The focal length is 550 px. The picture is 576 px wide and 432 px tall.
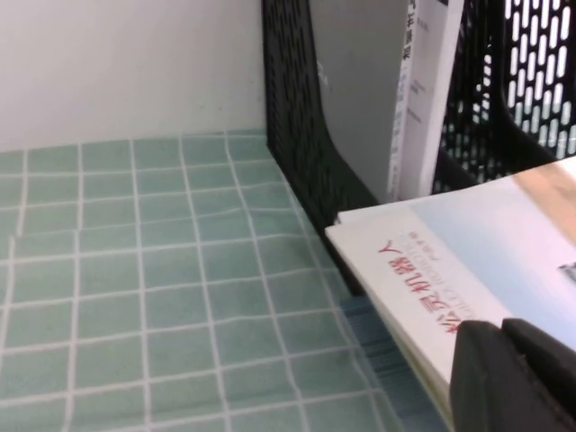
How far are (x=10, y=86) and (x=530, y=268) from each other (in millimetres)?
481

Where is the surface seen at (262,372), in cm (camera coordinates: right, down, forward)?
(-2.0, 10.7, 39.1)

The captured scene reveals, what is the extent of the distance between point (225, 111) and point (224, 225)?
16.7 cm

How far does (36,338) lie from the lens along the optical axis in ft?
1.318

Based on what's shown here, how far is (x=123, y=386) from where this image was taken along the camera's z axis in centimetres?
37.6

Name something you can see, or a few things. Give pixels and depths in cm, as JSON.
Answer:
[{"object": "table", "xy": [136, 269], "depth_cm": 45.9}]

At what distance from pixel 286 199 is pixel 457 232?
0.832ft

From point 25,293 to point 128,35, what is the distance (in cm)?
26.0

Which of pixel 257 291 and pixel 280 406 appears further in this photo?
pixel 257 291

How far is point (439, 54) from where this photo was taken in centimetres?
29.0

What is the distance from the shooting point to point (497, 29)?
20.99 inches

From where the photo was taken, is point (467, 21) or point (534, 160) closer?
point (534, 160)

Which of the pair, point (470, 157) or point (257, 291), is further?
point (470, 157)

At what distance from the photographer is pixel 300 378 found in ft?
1.273

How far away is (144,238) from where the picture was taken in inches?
19.12

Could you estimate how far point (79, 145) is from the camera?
58.2cm

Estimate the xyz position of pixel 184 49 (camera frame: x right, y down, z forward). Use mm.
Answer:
(-106, -174, 554)

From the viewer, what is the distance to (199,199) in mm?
540
